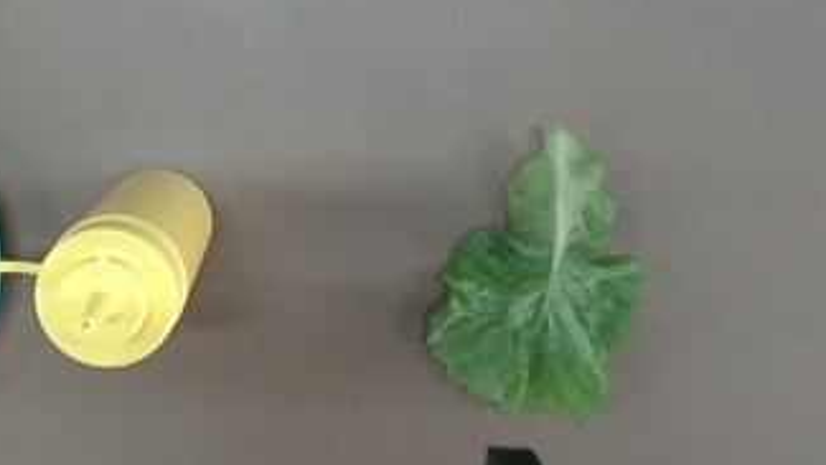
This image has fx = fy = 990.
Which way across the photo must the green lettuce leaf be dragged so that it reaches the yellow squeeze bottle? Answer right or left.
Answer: Left.
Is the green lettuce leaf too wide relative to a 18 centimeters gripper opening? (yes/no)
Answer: No.
